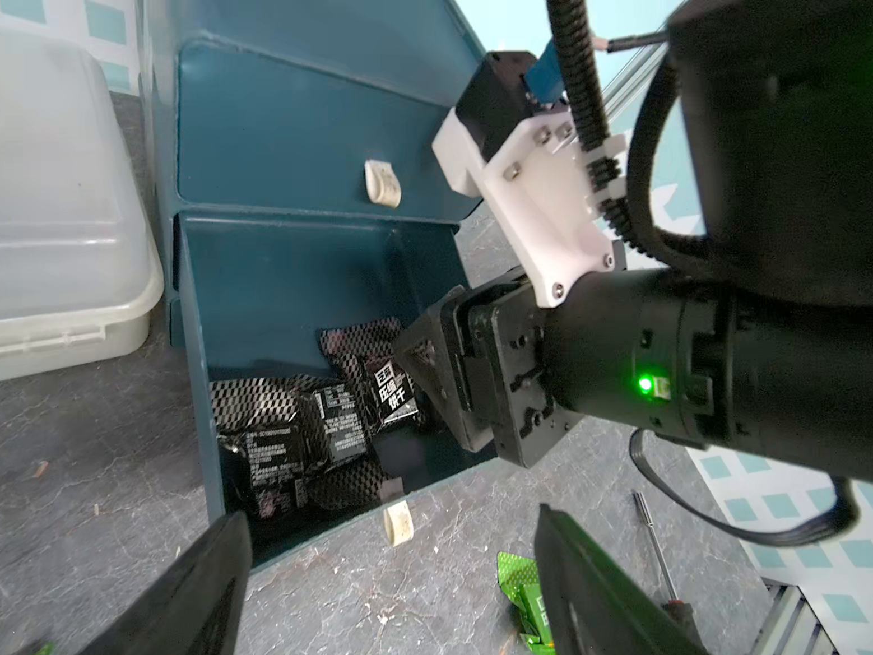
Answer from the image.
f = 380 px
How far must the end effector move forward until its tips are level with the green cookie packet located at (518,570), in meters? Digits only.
0.146
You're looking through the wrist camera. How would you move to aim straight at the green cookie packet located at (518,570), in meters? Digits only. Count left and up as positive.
(-0.119, -0.248)
